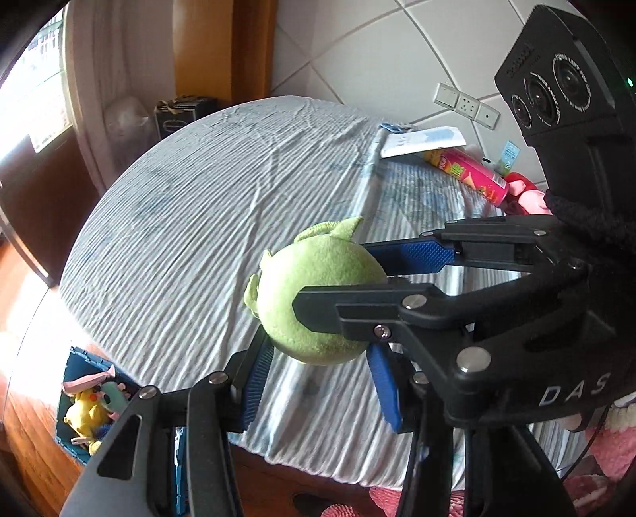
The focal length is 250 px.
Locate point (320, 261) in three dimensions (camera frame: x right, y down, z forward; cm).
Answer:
(0.1, -0.3, 10.0)

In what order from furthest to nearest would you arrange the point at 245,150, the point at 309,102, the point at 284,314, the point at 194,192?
the point at 309,102
the point at 245,150
the point at 194,192
the point at 284,314

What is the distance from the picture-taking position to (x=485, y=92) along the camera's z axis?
541 millimetres

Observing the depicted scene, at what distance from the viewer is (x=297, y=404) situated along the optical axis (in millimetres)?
192

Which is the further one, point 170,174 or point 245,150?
point 245,150

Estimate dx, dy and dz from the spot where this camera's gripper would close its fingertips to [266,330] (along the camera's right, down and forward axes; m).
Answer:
(-0.023, -0.007, -0.024)

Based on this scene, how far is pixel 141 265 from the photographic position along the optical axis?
9.91 inches

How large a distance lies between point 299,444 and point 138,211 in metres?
0.386

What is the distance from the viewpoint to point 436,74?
0.576m

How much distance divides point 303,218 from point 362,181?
145 mm

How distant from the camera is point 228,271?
0.863ft

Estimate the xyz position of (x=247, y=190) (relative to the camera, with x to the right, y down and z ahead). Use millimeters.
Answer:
(-108, -121, 352)

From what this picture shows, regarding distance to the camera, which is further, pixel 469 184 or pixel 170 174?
pixel 469 184

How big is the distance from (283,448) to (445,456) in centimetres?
17.4

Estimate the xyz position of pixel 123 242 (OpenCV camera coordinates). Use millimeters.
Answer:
(-280, -39, 268)

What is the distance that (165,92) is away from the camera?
2.566ft

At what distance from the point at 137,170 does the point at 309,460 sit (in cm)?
56.2

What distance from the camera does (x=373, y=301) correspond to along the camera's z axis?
74 millimetres

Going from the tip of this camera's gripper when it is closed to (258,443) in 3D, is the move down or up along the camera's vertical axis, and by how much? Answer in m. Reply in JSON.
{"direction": "down", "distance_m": 0.115}

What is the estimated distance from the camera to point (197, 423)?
0.174ft

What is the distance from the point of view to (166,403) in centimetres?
6.3

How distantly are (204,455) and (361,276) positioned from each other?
0.281 ft

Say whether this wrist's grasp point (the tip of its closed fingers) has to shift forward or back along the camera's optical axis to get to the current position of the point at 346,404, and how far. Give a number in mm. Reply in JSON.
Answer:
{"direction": "forward", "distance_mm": 65}

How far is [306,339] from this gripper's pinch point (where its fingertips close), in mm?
30

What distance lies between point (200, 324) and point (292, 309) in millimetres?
168

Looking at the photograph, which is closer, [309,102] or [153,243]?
[153,243]

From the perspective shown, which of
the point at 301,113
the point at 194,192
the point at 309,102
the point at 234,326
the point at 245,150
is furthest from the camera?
the point at 309,102
